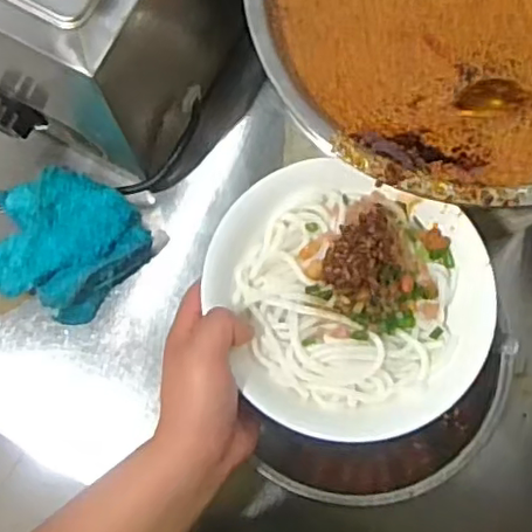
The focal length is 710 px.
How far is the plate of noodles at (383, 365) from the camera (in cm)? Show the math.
Endpoints: (201, 301), (497, 301)
Actual size ~ 18.3 cm
Apparent size = 497 - 201 = 296 px
Depth = focal length * actual size / apparent size = 710 * 18.3 / 296 = 43.9 cm
